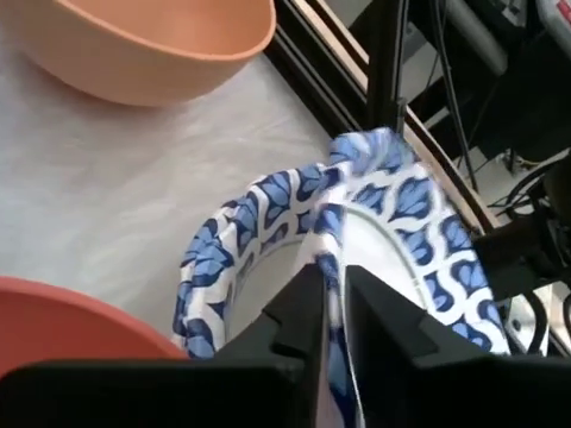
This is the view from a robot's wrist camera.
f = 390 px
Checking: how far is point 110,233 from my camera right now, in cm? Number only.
18.8

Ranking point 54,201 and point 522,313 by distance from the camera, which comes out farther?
point 522,313

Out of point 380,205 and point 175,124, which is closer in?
point 380,205

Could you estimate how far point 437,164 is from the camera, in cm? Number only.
41.8

